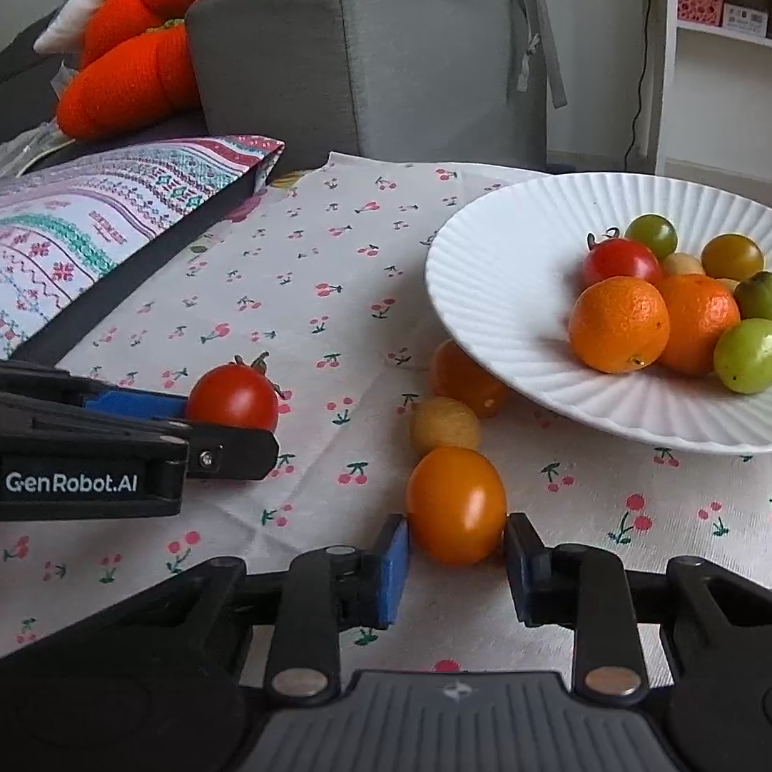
Determine whether the white plate near <504, 261> must move left or right to become horizontally centred in the image.
=> left
In terms of the image's left and right, which way does the patterned cushion near <100, 197> go to reach the orange tomato near <453, 496>?
=> right
Taking the patterned cushion near <100, 197> as reference, does the orange fruit near <620, 322> lie to the right or left of it in the picture?
=> right
Toward the orange tomato near <453, 496>: does the patterned cushion near <100, 197> go closer to the camera or farther from the camera?
=> closer
Is the orange tomato near <453, 496> too wide to fit in the gripper, which opens to 7 centimeters?
=> nope
Judging by the image, which way, down or up, should the orange tomato near <453, 496> go to reach the white plate near <504, 261>?
=> up
The orange fruit near <620, 322> is staying where it is; to get the patterned cushion near <100, 197> there, must it go farther from the camera or closer to it?
=> closer
The orange tomato near <453, 496> doesn't move, so does the white plate near <504, 261> have to travel farther from the camera or closer to the camera to get to it?
=> closer
